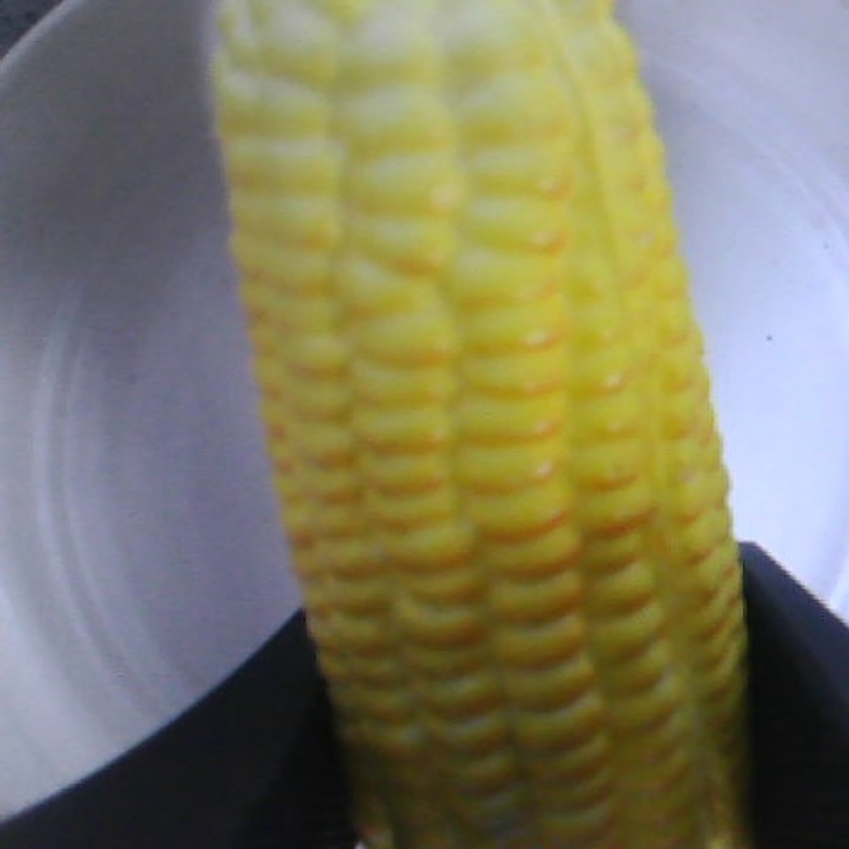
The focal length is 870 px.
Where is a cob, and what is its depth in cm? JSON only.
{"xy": [492, 443], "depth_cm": 7.5}
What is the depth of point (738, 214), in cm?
14.8
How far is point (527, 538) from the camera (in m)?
0.077
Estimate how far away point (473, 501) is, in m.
0.076
